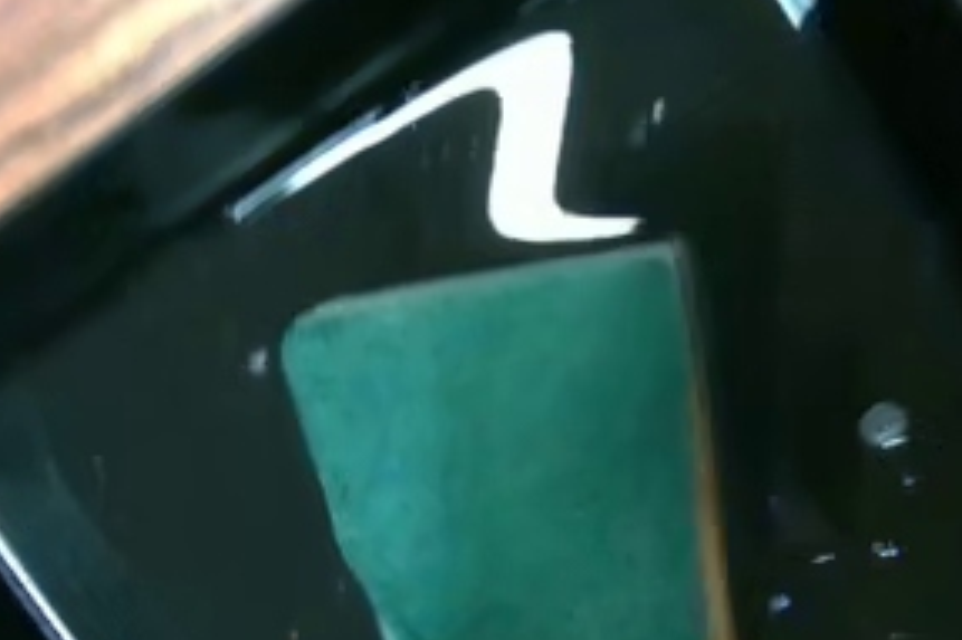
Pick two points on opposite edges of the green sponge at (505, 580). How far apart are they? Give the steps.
Actual size ≈ 4.9 cm
Opposite edges: (369, 600), (704, 551)
Apparent size = √((704 − 369)² + (600 − 551)²) = 339 px
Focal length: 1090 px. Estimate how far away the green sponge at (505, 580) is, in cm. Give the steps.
Depth = focal length × actual size ÷ apparent size = 1090 × 4.9 ÷ 339 = 15.8 cm
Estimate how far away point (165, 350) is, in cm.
18.3
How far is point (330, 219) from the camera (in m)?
0.175
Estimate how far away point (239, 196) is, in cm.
17.5
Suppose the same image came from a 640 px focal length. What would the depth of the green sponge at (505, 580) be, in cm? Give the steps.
Depth = focal length × actual size ÷ apparent size = 640 × 4.9 ÷ 339 = 9.3 cm
